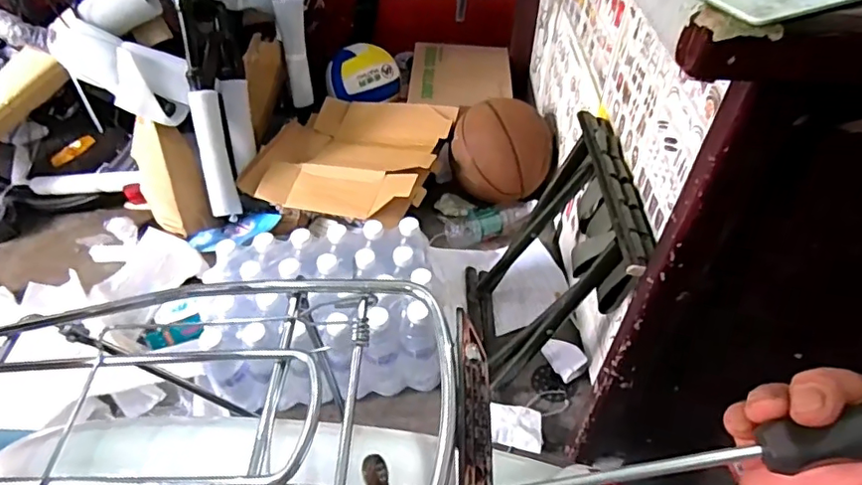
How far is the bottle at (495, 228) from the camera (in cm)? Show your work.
Endpoints: (444, 235), (533, 209)
Physical size ≈ 20.7 cm
Size in pixels = √((533 - 444)² + (235 - 209)²) = 93 px
Focal length ≈ 560 px
Distance = focal length × physical size / size in pixels = 560 × 20.7 / 93 = 124.6 cm
